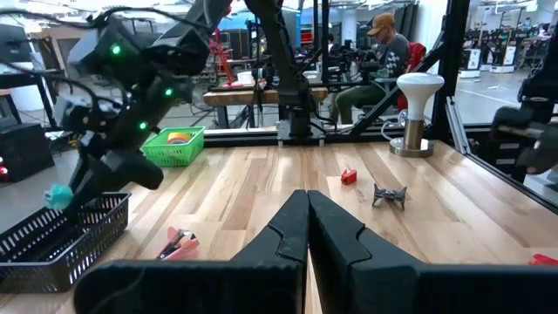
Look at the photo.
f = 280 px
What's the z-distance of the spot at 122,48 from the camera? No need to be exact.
343 mm
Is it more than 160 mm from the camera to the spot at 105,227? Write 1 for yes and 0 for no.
1
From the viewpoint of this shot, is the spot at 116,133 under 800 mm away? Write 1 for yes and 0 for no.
1
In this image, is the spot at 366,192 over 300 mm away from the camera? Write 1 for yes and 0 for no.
1
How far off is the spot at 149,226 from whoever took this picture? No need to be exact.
436 mm
